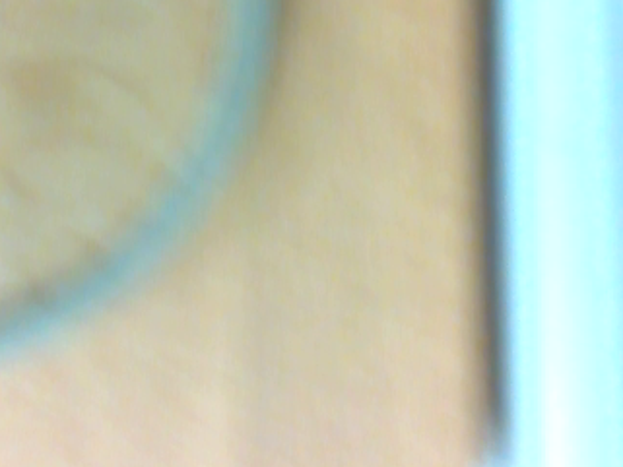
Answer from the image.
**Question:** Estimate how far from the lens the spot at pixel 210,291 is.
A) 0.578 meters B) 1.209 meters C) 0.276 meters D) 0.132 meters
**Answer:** C

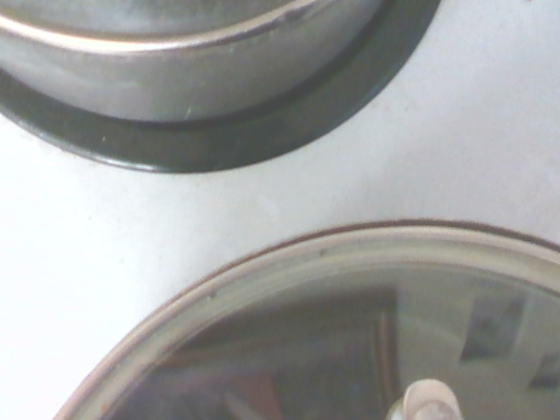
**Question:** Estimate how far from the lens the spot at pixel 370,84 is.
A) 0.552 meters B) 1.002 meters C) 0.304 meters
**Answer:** C

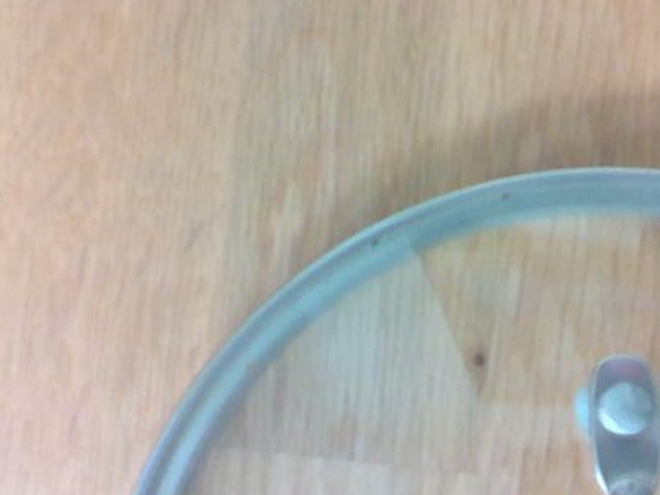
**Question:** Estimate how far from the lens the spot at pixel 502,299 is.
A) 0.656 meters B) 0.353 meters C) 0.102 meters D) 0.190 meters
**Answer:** D

